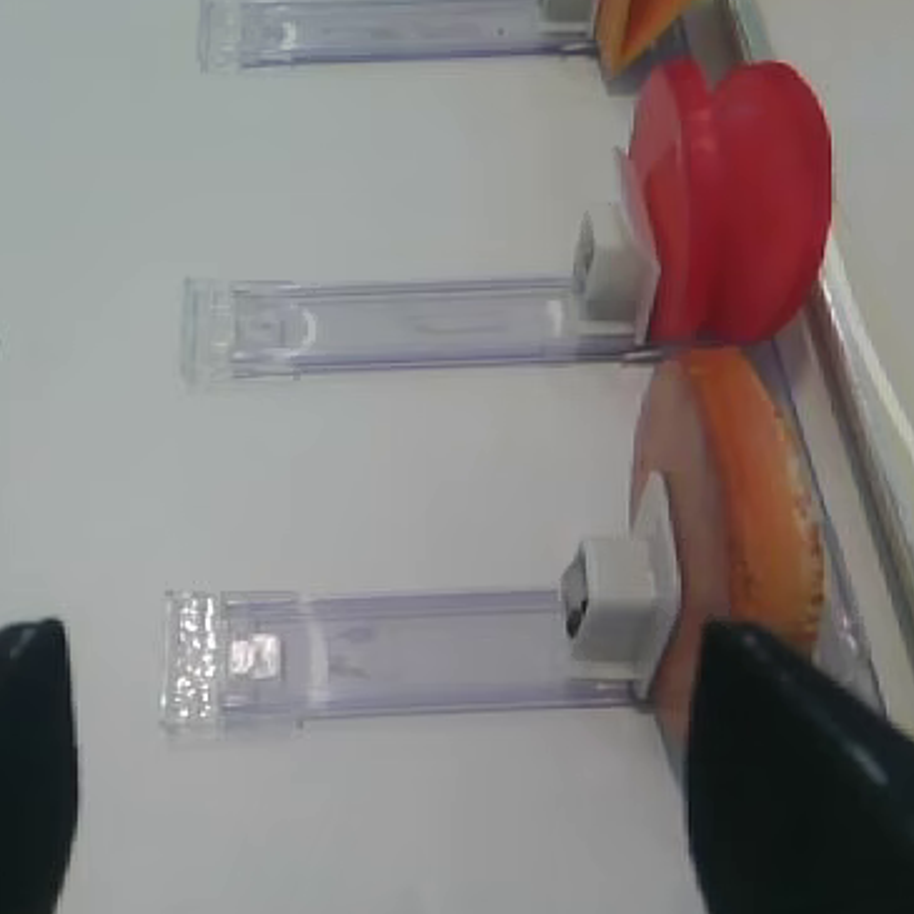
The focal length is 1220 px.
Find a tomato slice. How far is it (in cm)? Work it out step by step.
Pixel: (775, 138)
Opposite edges: (767, 335), (776, 62)
Apparent size = √((776 − 767)² + (335 − 62)²) = 273 px
Actual size ≈ 7.7 cm
Distance from the camera = focal length × actual size ÷ apparent size = 1220 × 7.7 ÷ 273 = 34.4 cm
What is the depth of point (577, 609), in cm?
30.6
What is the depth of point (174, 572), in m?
0.346
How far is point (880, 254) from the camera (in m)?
0.411
